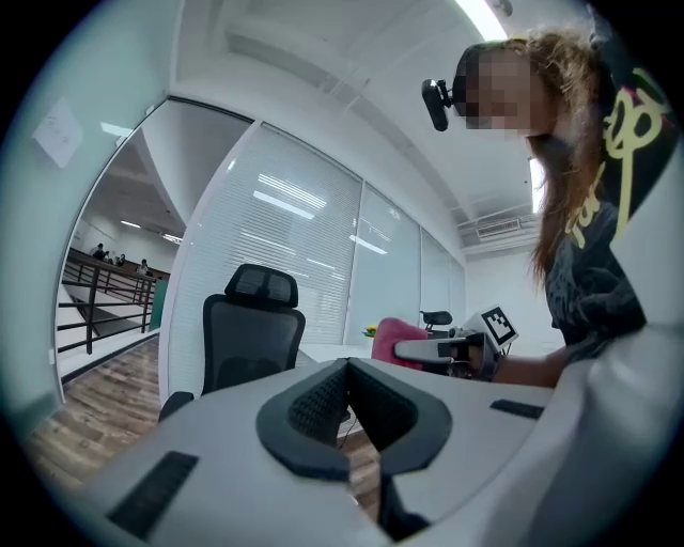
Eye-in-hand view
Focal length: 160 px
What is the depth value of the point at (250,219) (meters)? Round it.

Somewhere near 0.88 m.

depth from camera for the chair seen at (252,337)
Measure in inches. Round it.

I'd estimate 28 in.

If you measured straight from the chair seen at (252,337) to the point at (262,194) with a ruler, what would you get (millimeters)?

871 mm or so.

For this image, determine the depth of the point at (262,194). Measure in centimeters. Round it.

It's roughly 94 cm from the lens.

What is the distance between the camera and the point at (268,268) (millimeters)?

Around 755 mm.

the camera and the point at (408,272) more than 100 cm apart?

Yes

